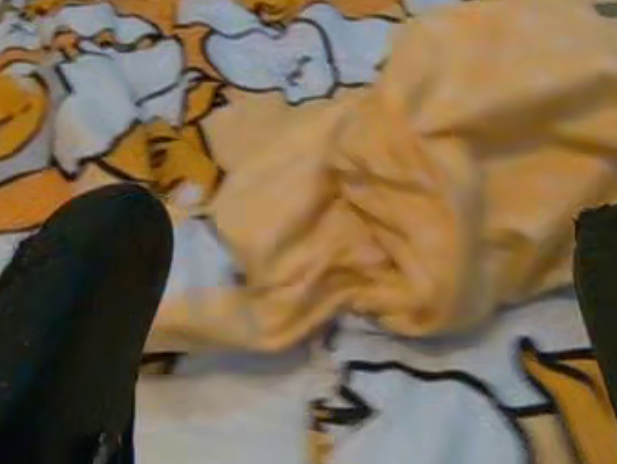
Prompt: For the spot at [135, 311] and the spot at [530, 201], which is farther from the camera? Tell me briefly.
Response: The spot at [530, 201].

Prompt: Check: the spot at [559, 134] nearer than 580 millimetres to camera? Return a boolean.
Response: True

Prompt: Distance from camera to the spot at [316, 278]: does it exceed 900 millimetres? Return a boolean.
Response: False

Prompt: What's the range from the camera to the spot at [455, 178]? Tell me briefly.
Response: I'd estimate 335 millimetres.

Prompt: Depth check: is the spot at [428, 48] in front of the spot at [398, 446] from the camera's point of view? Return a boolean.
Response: False

